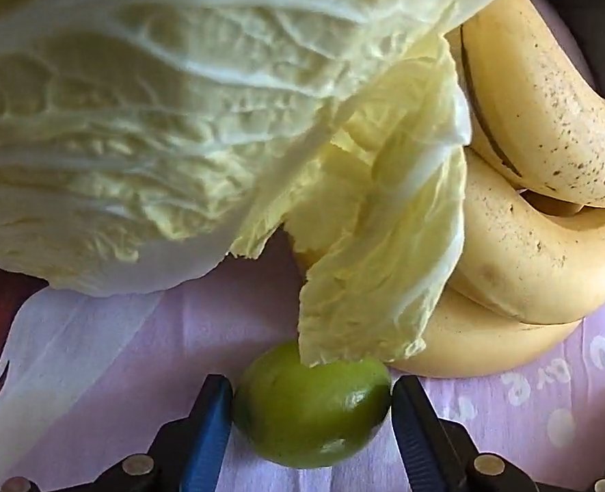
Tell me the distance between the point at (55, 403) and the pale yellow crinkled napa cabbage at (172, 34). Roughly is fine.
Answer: 0.12 metres
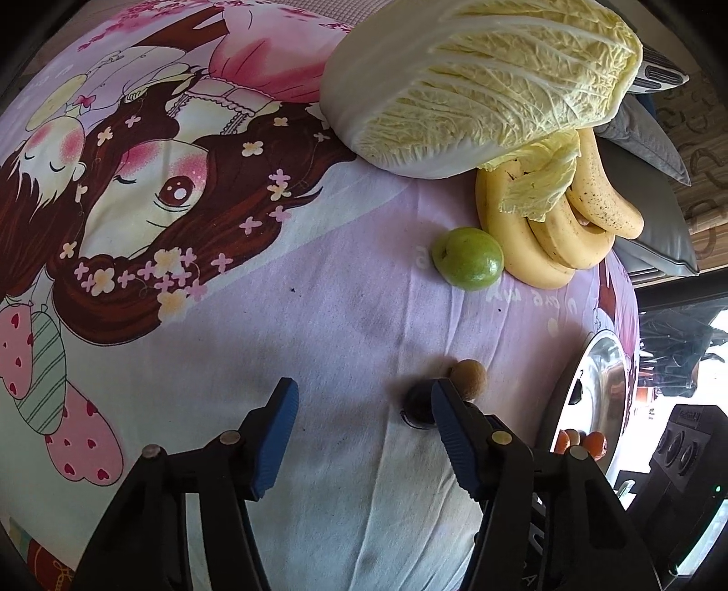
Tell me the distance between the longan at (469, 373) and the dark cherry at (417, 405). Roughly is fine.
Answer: 0.04 metres
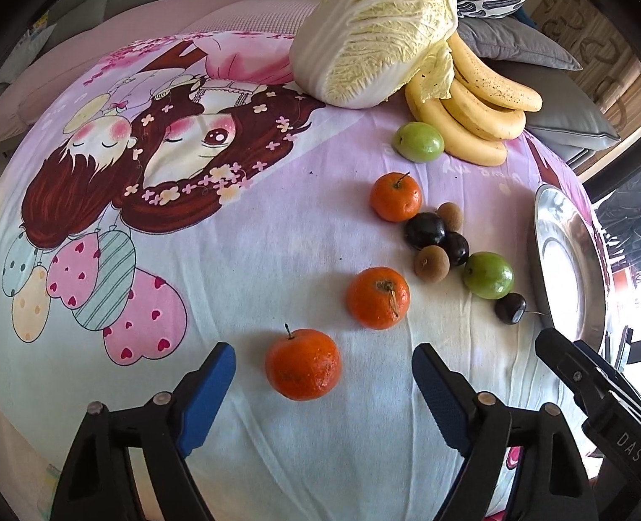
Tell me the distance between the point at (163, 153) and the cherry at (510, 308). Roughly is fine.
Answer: 0.32 metres
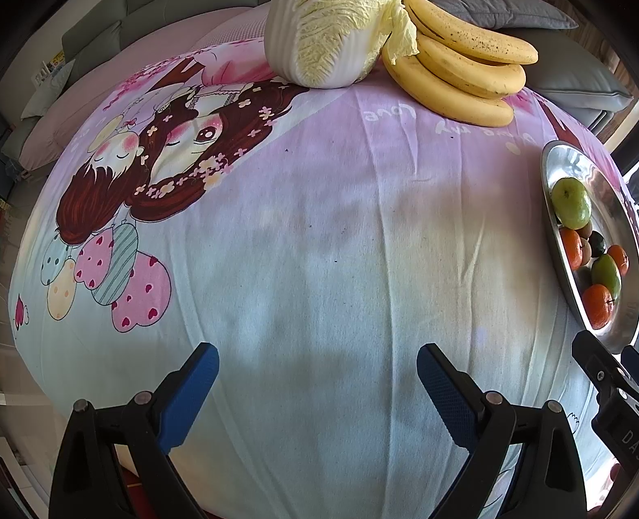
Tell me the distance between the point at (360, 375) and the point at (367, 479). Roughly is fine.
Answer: 0.07 metres
